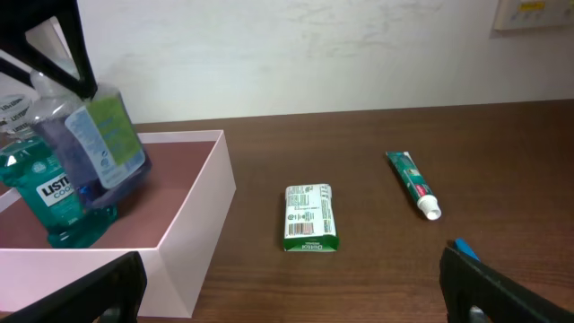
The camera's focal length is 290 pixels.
- If the image were flipped left-to-right, on which side of the green soap packet at [309, 236] would the bottle at [84, 128] be, left or right?
- Right
- Which side edge of the image, left or right, would the bottle at [84, 128] reach first if pushed sideways along the shortest route out?
- Left
- A horizontal line sweeps down the photo from the top edge. Which of the teal toothpaste tube or the green soap packet at [309, 236] does it touch first?
- The teal toothpaste tube
- If this photo were rotated 180 degrees, which side of the teal toothpaste tube would the green soap packet at [309, 236] be on: left or right?
- Right
- To get the bottle at [84, 128] sharp after focusing on the teal toothpaste tube, would the focus have to move closer in?
- Yes
- Is the sign of range_to(the bottle at [84, 128]) minus range_to(the teal toothpaste tube) negative or positive?
- Negative
